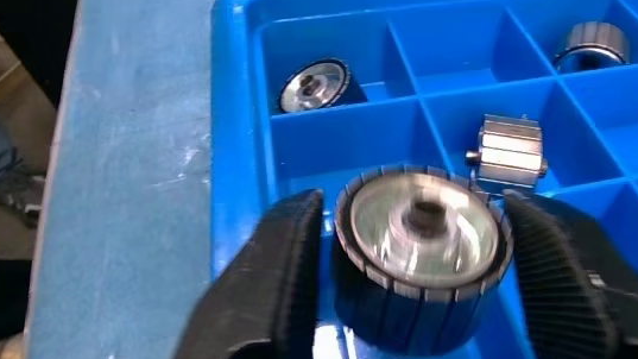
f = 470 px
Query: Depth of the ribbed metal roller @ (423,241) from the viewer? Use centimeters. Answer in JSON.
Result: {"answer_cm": 9.4}
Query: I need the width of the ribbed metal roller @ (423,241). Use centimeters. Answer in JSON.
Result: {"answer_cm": 3.4}
